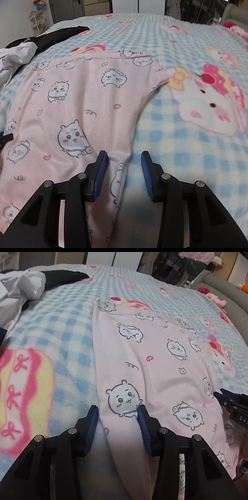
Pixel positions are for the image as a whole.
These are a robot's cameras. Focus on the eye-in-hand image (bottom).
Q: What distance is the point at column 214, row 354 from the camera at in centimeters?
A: around 27.3 cm
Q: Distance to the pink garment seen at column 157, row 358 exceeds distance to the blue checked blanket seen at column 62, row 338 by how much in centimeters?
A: around 2.6 cm
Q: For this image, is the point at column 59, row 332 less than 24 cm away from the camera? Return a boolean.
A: true
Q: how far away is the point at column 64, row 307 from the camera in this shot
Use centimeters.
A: around 16.4 cm
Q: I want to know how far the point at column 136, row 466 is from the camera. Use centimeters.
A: around 7.1 cm
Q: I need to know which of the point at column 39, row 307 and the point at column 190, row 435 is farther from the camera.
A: the point at column 39, row 307
